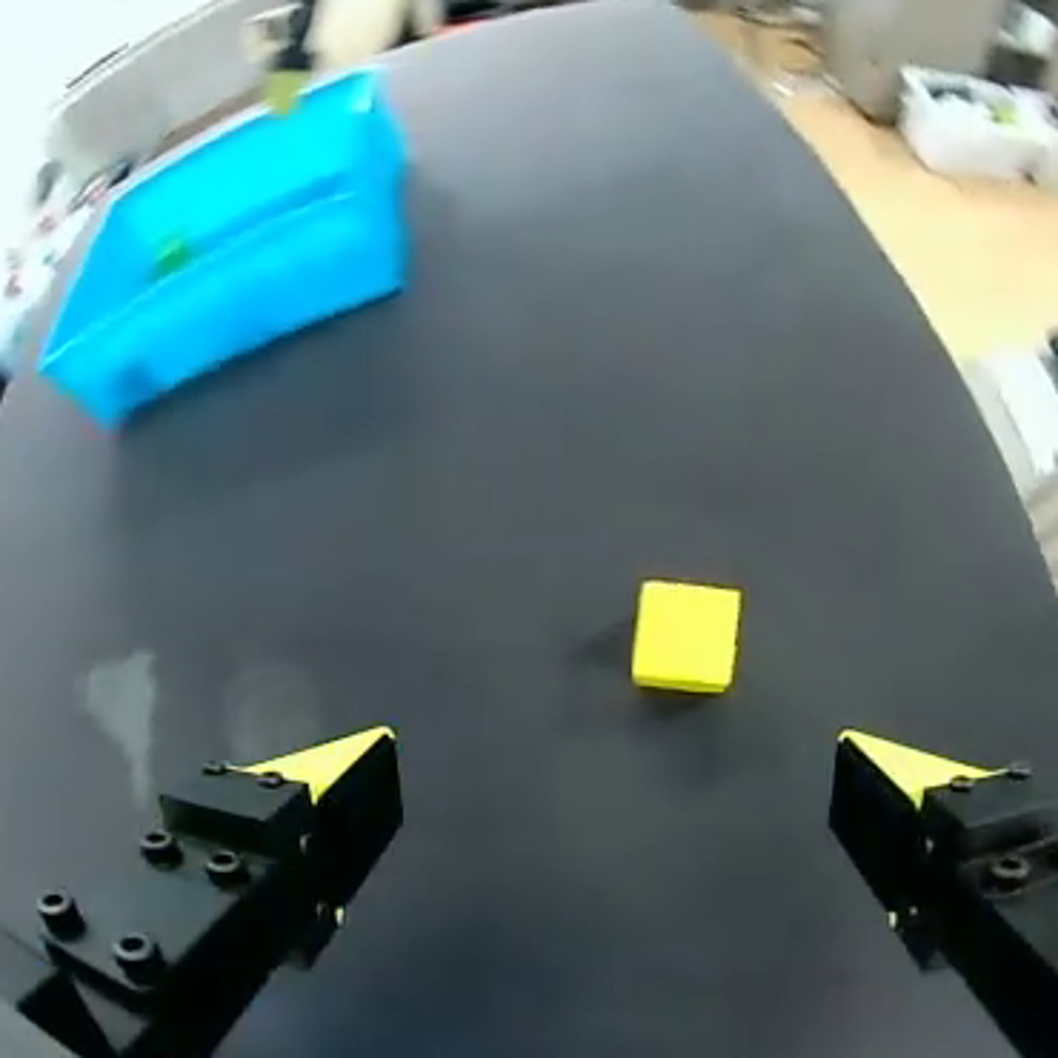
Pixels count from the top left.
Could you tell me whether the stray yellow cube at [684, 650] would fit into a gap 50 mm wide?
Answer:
yes
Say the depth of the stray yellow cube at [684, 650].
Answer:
about 18.2 cm
